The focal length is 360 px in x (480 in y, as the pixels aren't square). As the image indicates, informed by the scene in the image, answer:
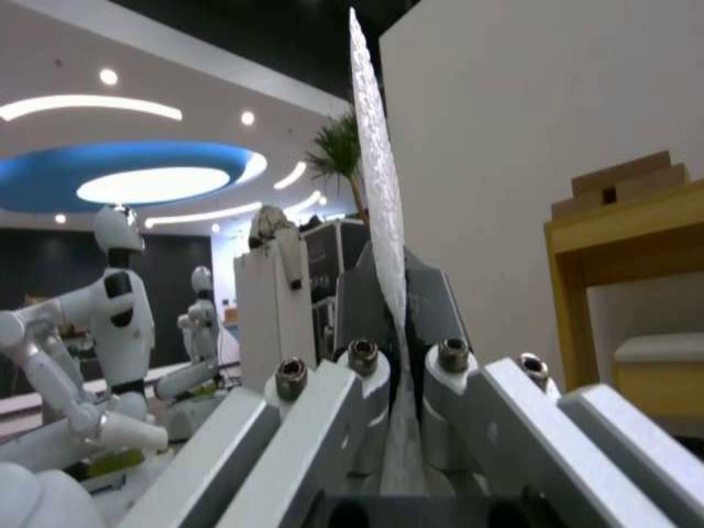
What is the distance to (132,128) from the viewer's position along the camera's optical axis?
4.861 meters

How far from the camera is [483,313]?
2.003 metres

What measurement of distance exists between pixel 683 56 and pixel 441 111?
1.087m

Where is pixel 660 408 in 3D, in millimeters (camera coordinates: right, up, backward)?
(892, -321, -1035)

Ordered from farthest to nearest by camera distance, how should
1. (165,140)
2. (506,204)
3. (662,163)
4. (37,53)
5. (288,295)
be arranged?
(165,140) → (37,53) → (288,295) → (506,204) → (662,163)

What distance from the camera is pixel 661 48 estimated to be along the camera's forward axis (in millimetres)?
1463

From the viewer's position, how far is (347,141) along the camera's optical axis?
2.832m

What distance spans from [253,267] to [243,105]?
3085mm

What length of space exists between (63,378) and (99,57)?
3.537m

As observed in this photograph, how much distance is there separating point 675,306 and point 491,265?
0.764 meters

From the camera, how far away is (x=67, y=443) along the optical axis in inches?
53.42

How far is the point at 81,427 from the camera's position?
1.318 meters

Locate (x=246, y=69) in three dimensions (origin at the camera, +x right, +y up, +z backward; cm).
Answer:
(-139.8, 187.0, -460.8)

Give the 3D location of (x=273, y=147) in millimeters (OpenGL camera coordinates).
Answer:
(-1313, 1413, -5847)

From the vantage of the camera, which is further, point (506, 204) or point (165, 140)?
point (165, 140)

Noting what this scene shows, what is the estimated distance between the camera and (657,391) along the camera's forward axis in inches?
41.29

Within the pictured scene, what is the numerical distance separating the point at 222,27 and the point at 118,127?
1788mm

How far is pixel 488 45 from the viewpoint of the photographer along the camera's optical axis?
1.965 m

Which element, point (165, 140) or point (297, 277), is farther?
point (165, 140)

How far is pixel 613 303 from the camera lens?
1606mm

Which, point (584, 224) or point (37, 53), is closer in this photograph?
point (584, 224)

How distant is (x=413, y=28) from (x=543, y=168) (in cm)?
111.1

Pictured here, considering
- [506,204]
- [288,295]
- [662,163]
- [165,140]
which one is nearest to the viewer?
[662,163]
